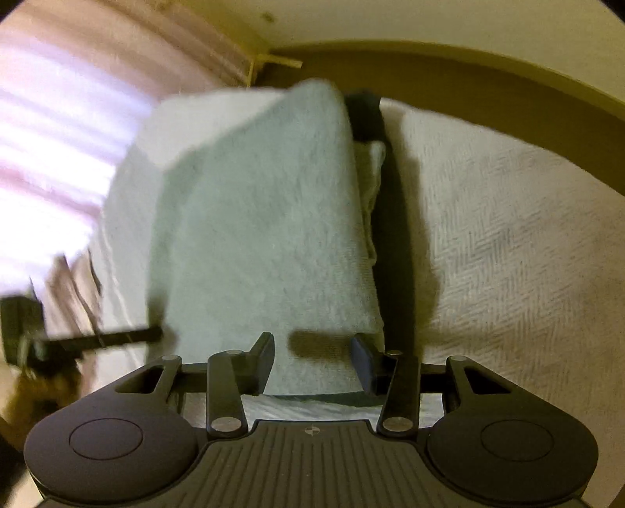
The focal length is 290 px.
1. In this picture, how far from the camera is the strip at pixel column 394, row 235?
The camera is 0.23 metres from the strip at pixel column 394, row 235.
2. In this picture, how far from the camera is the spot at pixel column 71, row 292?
The camera is 0.70 metres from the spot at pixel column 71, row 292.
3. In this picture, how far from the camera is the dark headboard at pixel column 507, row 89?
The camera is 0.73 metres from the dark headboard at pixel column 507, row 89.
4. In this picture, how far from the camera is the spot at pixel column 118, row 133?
The camera is 1.22 metres from the spot at pixel column 118, row 133.
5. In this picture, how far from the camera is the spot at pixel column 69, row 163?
The camera is 1.10 metres from the spot at pixel column 69, row 163.
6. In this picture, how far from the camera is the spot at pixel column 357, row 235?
The camera is 0.20 metres from the spot at pixel column 357, row 235.
